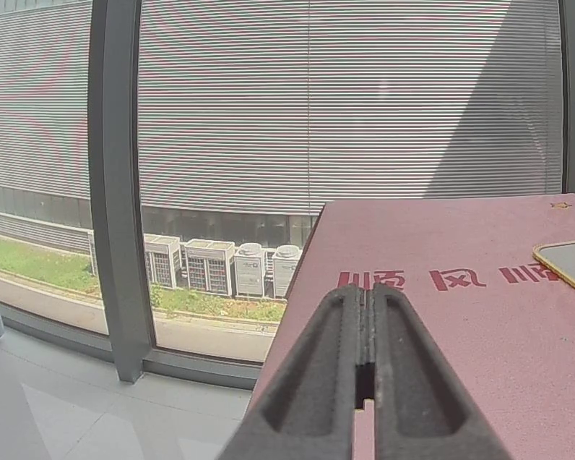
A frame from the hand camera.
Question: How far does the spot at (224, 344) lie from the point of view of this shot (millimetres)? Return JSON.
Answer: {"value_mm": 1364}

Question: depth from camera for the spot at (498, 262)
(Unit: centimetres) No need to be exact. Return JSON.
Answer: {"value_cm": 38}

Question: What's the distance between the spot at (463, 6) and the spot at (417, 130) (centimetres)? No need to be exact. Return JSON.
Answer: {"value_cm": 41}

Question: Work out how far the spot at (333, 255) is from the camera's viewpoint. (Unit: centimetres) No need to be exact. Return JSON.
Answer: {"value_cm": 45}

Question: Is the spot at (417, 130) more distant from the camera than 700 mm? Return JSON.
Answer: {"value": true}

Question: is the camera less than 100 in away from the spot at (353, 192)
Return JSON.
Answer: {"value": true}

